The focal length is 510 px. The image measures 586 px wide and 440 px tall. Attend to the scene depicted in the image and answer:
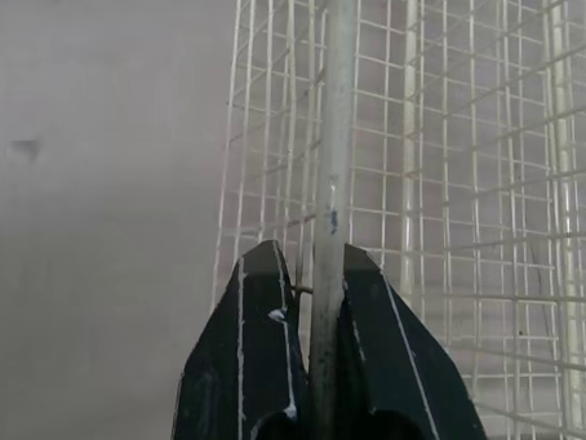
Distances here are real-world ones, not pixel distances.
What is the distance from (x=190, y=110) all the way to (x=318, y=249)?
103 mm

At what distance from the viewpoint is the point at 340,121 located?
6.8 cm

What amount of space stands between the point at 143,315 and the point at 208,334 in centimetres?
8.6

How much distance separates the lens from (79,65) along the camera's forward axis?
145 millimetres

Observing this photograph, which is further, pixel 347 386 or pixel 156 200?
pixel 156 200

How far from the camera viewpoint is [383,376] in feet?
0.20

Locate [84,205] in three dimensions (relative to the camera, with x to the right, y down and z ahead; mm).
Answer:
(-61, -4, 142)

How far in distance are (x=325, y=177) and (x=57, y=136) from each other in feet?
0.34

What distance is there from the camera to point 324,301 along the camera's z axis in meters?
0.07

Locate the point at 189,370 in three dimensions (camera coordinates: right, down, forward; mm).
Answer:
(-13, 19, 62)

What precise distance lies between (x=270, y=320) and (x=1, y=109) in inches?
4.49

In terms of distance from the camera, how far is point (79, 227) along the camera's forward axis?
141mm

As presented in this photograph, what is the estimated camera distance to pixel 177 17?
6.24 inches

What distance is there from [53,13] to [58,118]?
0.03 meters

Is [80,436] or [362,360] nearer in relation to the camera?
[362,360]

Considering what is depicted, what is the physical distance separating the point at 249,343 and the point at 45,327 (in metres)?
0.10

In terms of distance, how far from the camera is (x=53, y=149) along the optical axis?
140mm

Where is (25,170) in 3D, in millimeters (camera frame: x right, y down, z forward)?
(-76, -14, 136)

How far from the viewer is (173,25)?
158 mm

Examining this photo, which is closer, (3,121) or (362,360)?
(362,360)

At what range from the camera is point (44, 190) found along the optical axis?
0.453 feet
